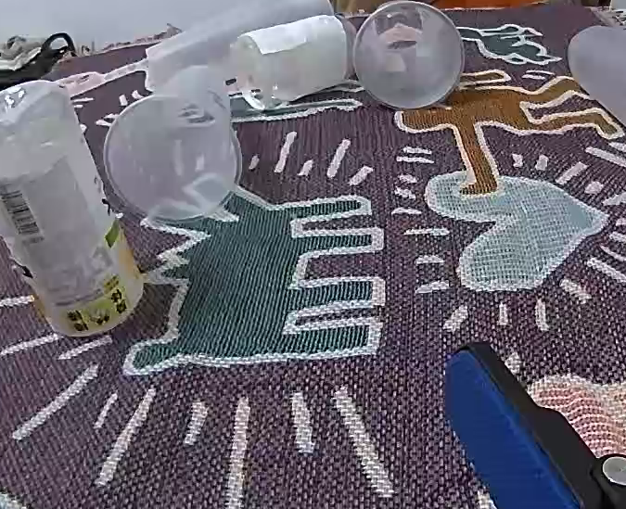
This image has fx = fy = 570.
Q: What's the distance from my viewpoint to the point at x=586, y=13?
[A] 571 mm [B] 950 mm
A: [A]
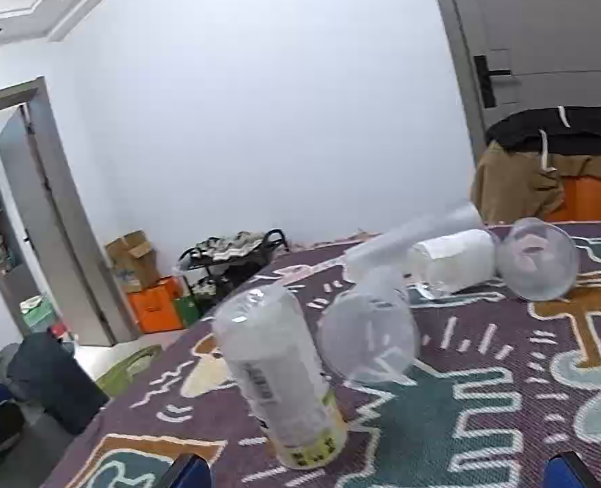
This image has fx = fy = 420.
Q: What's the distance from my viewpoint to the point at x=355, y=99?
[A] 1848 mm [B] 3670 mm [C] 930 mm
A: [A]
